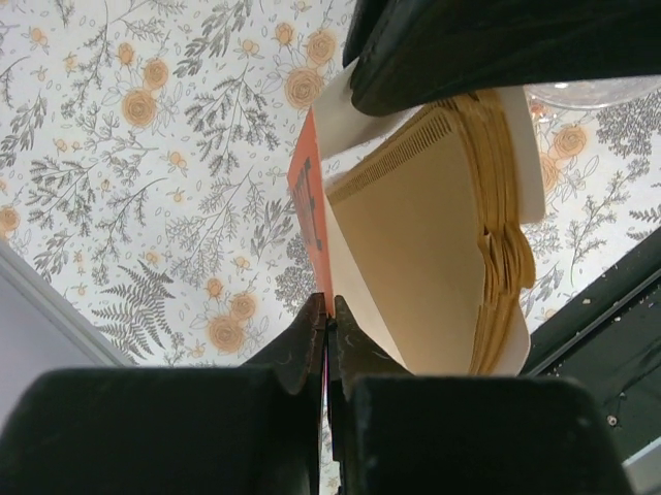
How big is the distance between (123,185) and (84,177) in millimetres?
50

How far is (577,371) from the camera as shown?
1.321ft

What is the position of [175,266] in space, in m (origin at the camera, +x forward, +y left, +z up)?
(0.456, 0.178, -0.017)

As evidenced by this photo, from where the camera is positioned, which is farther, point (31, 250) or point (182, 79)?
point (31, 250)

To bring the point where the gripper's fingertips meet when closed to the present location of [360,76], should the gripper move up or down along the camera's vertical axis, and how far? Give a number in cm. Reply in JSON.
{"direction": "up", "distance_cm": 6.1}

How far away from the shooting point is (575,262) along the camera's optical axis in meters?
0.385

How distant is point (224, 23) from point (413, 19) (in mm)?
398

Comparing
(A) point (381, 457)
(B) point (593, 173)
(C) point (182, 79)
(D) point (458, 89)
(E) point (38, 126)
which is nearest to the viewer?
(A) point (381, 457)

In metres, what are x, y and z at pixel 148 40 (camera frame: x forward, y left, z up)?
(0.414, 0.191, 0.219)

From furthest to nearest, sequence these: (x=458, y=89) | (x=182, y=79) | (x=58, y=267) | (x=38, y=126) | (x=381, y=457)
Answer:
(x=58, y=267) > (x=38, y=126) > (x=182, y=79) > (x=458, y=89) > (x=381, y=457)

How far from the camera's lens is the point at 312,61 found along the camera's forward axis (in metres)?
0.391

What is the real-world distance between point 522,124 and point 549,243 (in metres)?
0.313

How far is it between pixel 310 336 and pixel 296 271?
0.336 m

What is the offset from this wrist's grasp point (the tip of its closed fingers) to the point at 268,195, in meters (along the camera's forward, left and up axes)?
(0.274, 0.065, 0.078)

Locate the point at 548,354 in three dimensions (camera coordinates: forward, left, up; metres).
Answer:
(0.411, -0.223, -0.106)

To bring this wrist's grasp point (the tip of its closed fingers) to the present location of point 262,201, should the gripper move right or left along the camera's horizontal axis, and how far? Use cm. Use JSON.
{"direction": "left", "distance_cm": 7.1}

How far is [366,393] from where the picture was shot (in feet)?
0.109

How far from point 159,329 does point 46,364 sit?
0.555 ft

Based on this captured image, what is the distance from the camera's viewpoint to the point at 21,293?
52.0cm

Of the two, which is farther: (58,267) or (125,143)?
(58,267)

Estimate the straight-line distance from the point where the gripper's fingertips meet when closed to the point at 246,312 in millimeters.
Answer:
321

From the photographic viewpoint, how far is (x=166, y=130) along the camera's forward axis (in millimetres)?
428

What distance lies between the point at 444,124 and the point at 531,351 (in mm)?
366

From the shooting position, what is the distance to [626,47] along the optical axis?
0.075 m

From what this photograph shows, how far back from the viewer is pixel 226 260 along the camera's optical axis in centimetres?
44.4

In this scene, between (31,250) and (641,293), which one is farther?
(31,250)

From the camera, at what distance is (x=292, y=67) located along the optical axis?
0.395 metres
